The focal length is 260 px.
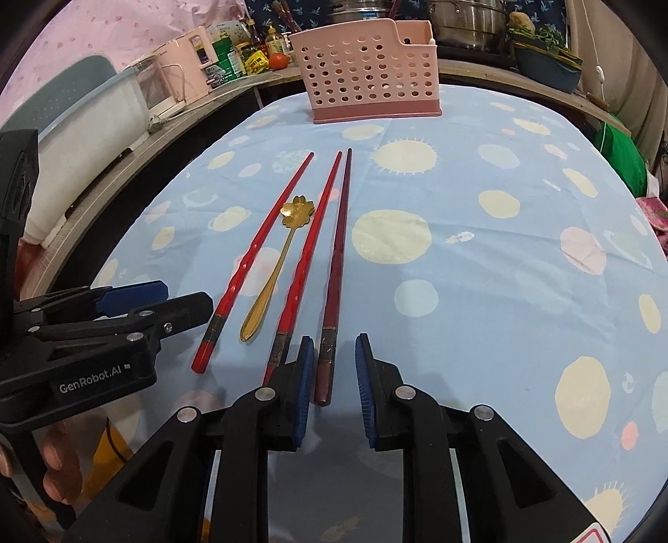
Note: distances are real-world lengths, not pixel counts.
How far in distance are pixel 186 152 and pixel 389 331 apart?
68.0 cm

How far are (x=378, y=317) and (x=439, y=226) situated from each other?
0.079 m

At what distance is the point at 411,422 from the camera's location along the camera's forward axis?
0.066m

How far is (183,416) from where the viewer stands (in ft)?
0.201

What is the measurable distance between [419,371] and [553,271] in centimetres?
11.2

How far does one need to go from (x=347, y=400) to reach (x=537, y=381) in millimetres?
99

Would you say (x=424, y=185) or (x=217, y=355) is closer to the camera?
(x=217, y=355)

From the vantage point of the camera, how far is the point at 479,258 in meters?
0.144

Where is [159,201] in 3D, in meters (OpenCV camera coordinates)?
(-0.261, -0.117, 0.304)

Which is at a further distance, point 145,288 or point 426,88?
point 426,88

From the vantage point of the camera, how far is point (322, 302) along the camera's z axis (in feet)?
0.490

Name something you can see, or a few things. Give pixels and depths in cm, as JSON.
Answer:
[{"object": "spoon", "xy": [276, 267], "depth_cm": 17.4}, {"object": "maroon chopstick", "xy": [336, 272], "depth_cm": 15.8}, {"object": "holder", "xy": [372, 75], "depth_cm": 25.4}]

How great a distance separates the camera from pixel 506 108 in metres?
0.292

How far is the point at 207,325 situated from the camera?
156mm

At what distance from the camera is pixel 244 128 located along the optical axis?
40.2cm

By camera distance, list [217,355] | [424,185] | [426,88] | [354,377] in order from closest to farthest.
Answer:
[354,377], [217,355], [424,185], [426,88]

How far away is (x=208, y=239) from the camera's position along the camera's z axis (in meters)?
0.212

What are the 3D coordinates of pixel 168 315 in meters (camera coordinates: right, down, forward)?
(-0.081, 0.017, 0.105)
